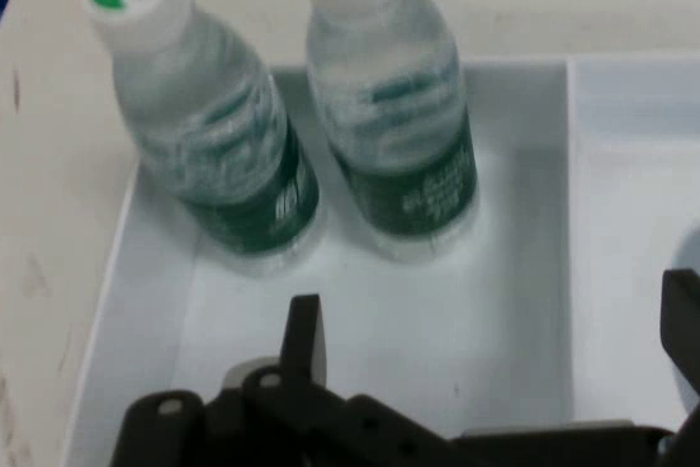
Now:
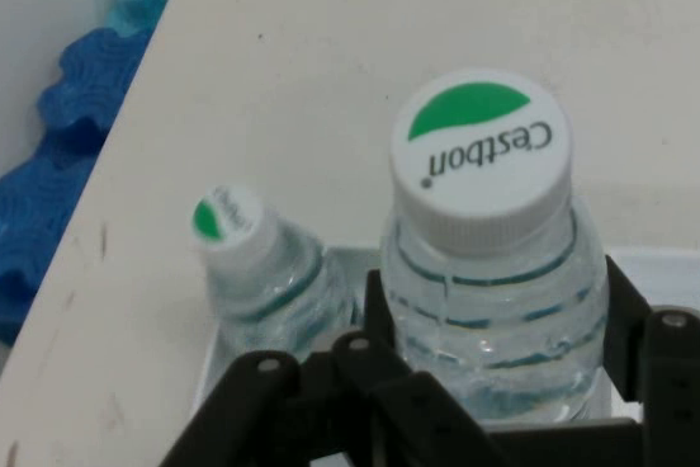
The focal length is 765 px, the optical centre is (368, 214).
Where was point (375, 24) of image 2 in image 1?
out of view
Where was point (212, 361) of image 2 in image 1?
[136, 198]
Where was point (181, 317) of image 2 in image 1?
[108, 171]
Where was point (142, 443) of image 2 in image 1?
[68, 304]
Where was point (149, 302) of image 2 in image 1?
[70, 156]
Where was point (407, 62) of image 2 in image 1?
out of view
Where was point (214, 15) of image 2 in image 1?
out of view
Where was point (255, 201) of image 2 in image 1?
out of view
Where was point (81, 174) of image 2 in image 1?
out of view
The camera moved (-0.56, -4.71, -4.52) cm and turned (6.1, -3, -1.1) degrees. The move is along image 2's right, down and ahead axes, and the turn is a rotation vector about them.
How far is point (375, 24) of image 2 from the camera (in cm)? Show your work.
Same point in image 1: out of view, so can't triangulate
Depth ≈ 61.0 cm
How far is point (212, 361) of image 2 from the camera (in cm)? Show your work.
Same point in image 1: (136, 198)
Lens distortion: small
Without the rotation = (136, 198) rotated by (-6.1, 3, 1.1) degrees = (178, 275)
Parallax in y = 275 - 361 = -86 px
Pixels from centre = 275 - 214 = 61 px
Depth = (focal length · move down - pixels from centre · move ahead) / parallax = (765 · (-4.71) - 61 · (-4.52)) / (-86) = (-3603.15 - (-275.72)) / (-86) = -3327.43 / (-86) = 38.7 cm
